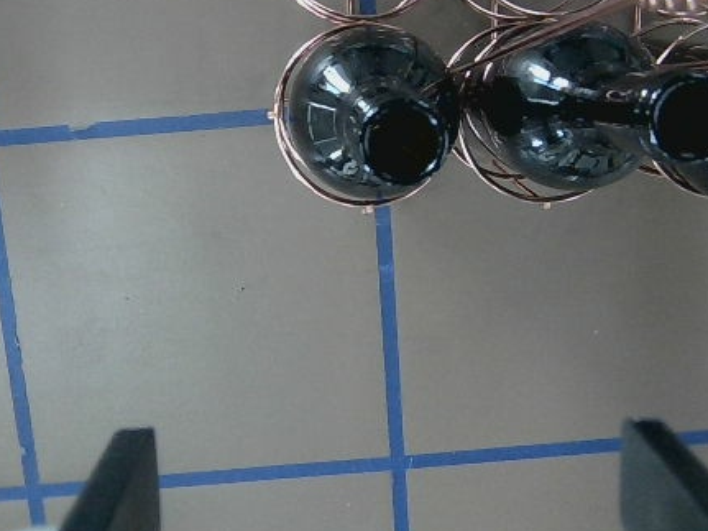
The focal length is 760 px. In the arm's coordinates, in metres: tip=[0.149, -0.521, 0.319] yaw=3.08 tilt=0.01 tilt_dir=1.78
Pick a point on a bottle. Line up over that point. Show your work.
Bottle: at (365, 117)
Spot straight below the gripper: (346, 200)
Offset right in the image ≈ 0.001 m
Offset up in the image ≈ 0.064 m
Image right, in the arm's axes = (cos(yaw), sin(yaw)) = (cos(3.08), sin(3.08)) = (-0.998, 0.062)
Image up, in the arm's axes = (-sin(yaw), cos(yaw)) = (-0.062, -0.998)
Move = offset right · image right + offset up · image up = 0.001 · (-0.998, 0.062) + 0.064 · (-0.062, -0.998) = (-0.005, -0.064) m
New position = tip + move = (0.149, -0.521) + (-0.005, -0.064) = (0.144, -0.585) m
Length of the move = √((-0.005)² + (-0.064)²) = 0.064 m
Lined up before the move (within 0.02 m)? 0.064 ≥ 0.02, so no
